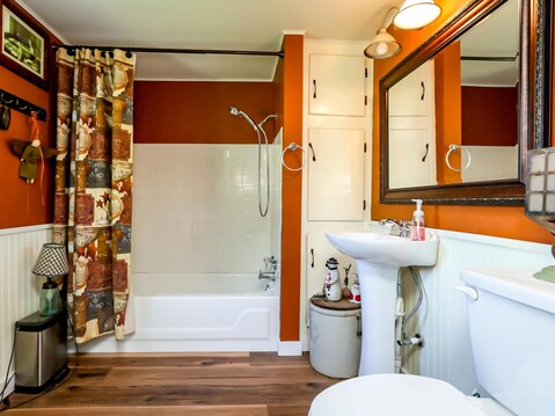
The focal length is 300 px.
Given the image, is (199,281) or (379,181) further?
(199,281)

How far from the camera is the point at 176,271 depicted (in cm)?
281

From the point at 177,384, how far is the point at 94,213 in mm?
1196

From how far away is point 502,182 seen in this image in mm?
1173

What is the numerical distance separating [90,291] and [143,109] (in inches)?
66.1

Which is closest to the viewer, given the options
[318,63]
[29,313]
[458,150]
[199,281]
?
[458,150]

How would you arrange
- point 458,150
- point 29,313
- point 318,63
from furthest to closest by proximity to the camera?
1. point 318,63
2. point 29,313
3. point 458,150

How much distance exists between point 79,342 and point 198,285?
1.06m

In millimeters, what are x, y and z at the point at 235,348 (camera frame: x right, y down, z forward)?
(-310, 1018, 2186)

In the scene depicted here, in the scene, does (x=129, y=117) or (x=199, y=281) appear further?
(x=199, y=281)

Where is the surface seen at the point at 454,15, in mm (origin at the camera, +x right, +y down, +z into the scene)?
(815, -892, 1458)

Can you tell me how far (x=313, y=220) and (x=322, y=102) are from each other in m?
0.85

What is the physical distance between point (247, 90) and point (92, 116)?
4.56 feet

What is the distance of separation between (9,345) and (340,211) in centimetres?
218

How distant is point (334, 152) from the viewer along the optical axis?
87.4 inches

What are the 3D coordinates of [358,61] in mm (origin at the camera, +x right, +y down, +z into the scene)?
(579, -1058, 2236)

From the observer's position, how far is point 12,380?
1.63 metres

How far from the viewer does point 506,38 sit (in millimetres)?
1184

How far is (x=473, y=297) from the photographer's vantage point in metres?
1.00

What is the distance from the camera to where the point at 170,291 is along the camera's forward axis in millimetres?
2704

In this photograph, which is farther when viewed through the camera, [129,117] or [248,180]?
[248,180]

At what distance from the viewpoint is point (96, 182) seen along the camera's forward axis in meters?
1.94

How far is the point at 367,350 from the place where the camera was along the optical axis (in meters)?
1.67
